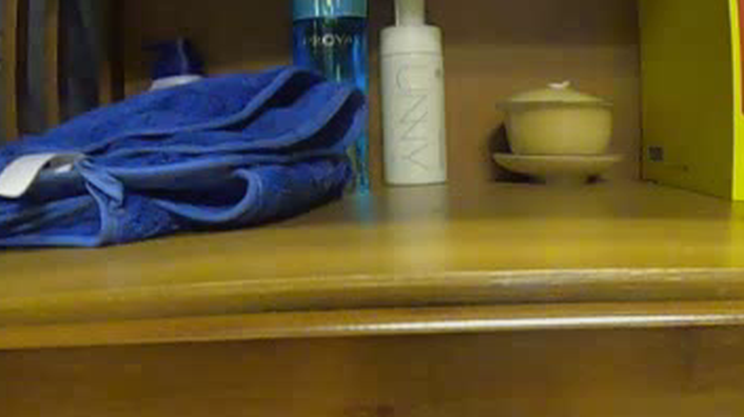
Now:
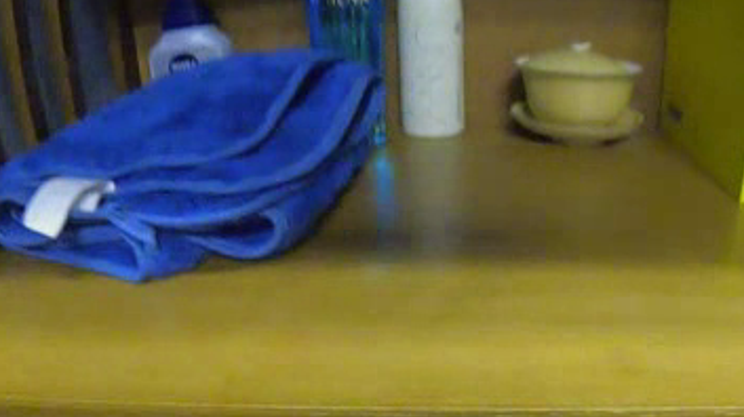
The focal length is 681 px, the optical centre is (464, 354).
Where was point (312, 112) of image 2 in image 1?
[293, 111]
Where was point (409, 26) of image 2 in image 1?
[392, 72]
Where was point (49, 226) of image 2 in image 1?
[15, 189]
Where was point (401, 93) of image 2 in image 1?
[384, 136]
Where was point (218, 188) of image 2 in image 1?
[193, 149]
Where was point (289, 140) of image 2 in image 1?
[269, 125]
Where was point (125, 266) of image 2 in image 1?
[88, 234]
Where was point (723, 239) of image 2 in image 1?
[723, 211]
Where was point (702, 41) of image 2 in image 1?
[674, 67]
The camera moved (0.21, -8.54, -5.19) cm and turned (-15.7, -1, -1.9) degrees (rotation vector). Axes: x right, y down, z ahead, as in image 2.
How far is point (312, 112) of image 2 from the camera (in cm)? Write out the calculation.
In image 1: (293, 111)
Lens distortion: too large to triangulate
Estimated depth ≈ 31.4 cm
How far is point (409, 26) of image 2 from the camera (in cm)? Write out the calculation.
In image 1: (392, 72)
Lens distortion: too large to triangulate
Estimated depth ≈ 42.2 cm
